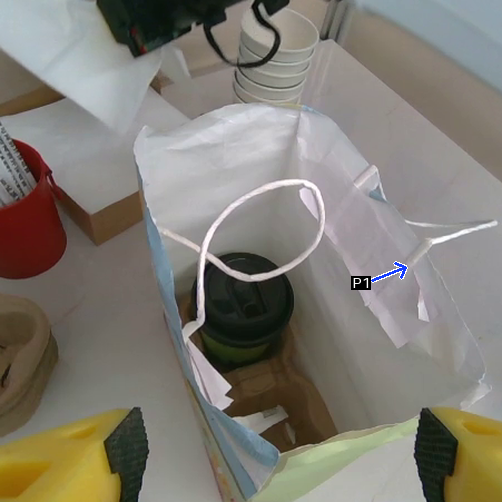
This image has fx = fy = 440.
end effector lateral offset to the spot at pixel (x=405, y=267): 74 millimetres to the right
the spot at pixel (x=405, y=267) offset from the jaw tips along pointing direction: 158 millimetres
